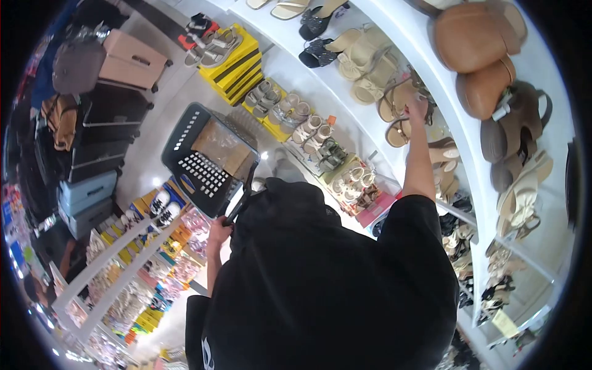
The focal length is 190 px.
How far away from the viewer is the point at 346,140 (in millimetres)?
1270

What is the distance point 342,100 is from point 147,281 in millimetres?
1791

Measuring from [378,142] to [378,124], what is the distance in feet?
0.21

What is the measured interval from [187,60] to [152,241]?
41.45 inches

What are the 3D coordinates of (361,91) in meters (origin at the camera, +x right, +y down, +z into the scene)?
(0.224, -0.285, 0.510)

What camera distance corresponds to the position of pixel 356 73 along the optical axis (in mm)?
461

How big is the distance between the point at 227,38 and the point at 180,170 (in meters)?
0.72

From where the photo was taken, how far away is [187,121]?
0.84 m

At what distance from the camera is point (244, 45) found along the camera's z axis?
0.67 metres

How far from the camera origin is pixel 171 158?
886 mm

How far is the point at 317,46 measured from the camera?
1.472 feet

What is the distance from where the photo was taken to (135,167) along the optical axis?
49.81 inches

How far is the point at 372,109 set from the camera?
1.826ft

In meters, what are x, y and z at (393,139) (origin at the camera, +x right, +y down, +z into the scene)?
(0.349, -0.151, 0.561)

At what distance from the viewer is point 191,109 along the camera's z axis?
0.80 metres

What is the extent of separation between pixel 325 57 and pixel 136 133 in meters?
1.55

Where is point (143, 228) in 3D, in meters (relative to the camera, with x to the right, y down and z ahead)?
(-0.952, 0.289, 0.934)

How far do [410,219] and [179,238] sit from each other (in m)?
1.37
